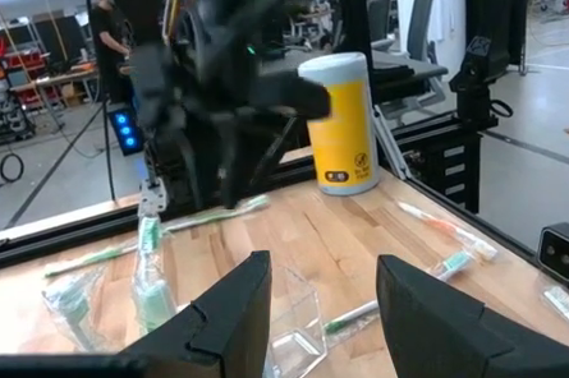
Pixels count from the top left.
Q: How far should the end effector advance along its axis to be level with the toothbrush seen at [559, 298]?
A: About 0.239 m
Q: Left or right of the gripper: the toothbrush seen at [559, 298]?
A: Right
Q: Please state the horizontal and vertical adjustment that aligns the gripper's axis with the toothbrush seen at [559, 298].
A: Right: 0.249 m; down: 0.167 m
